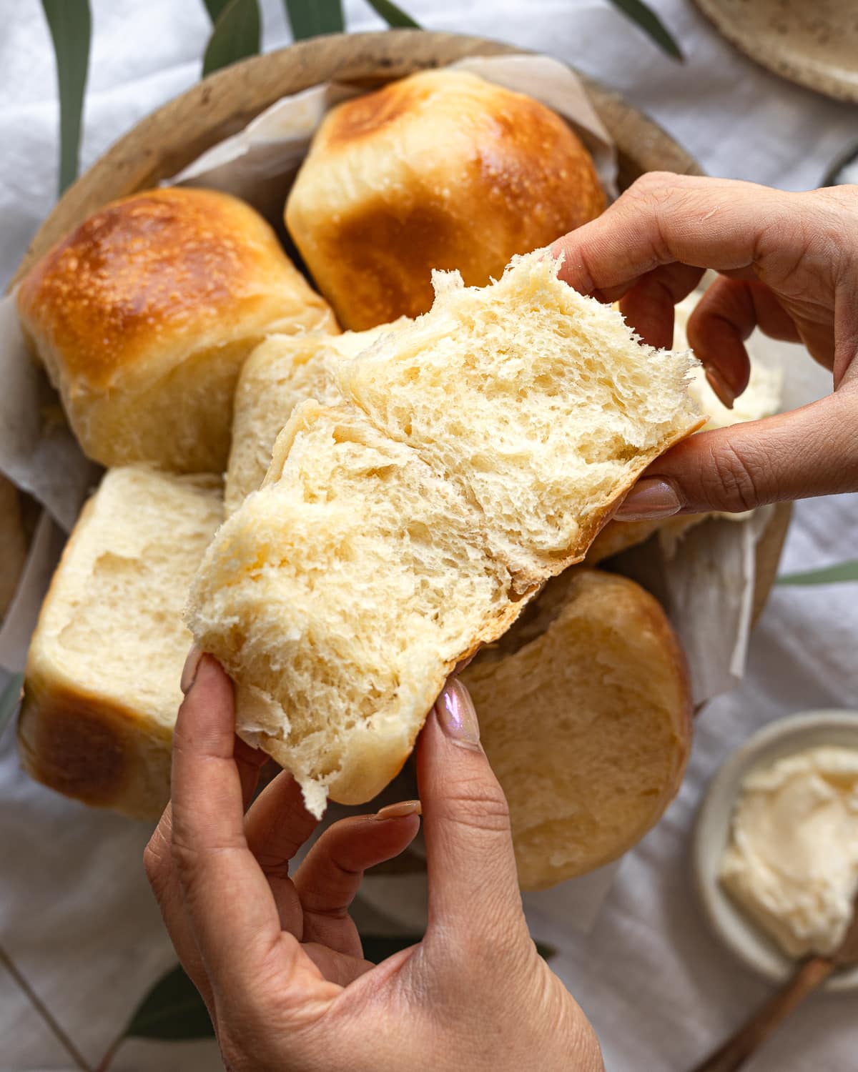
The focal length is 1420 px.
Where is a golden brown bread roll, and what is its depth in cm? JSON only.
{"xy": [433, 191], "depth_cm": 38.2}
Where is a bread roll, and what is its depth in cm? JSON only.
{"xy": [424, 517], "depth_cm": 30.6}
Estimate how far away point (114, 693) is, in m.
0.374
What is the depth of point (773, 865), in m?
0.447
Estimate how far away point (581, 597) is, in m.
0.390
